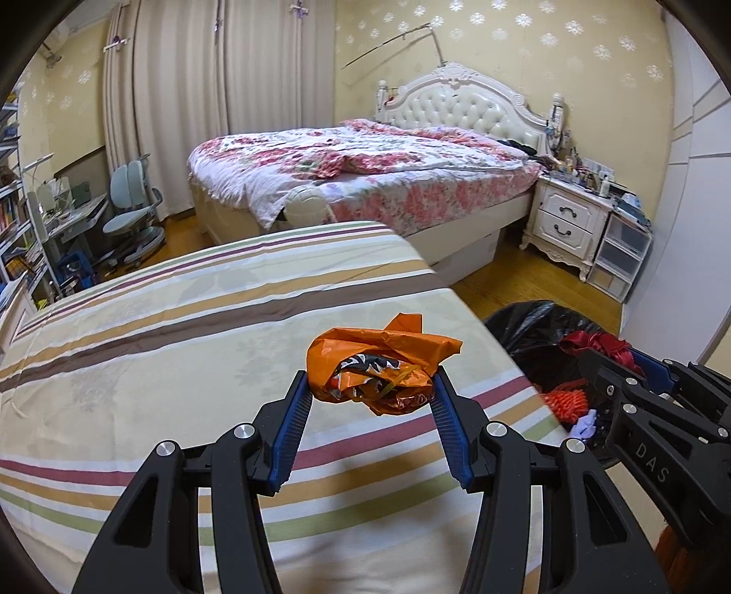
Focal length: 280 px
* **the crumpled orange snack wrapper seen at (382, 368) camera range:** 0.10 m
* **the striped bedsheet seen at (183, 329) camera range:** 0.22 m
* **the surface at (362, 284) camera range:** 0.28 m
